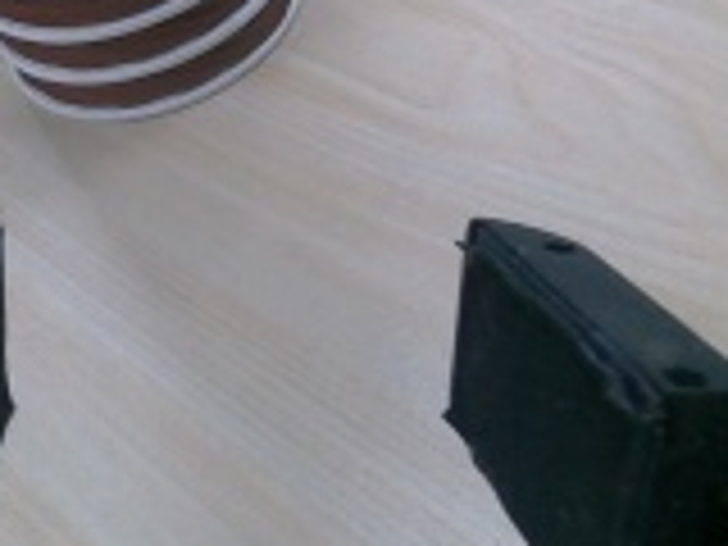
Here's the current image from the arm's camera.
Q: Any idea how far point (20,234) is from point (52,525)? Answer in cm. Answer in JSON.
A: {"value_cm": 7.8}
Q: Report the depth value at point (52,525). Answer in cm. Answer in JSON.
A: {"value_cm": 19.1}
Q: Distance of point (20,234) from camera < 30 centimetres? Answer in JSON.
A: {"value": true}
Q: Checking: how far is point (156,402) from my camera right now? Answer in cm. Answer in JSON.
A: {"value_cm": 20.4}
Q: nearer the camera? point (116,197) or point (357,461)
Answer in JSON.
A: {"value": "point (357,461)"}
